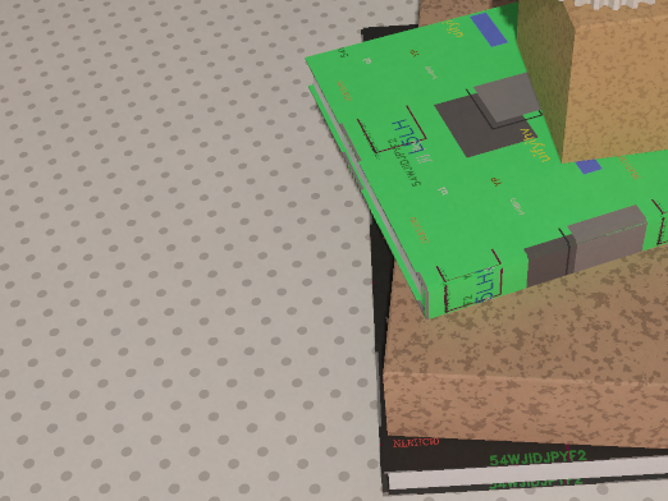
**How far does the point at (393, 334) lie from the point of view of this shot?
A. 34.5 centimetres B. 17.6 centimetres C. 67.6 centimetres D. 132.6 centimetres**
A.

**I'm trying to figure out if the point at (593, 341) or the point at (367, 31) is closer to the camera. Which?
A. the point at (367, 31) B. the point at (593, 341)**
B.

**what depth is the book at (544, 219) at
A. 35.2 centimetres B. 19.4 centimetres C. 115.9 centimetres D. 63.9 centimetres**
A.

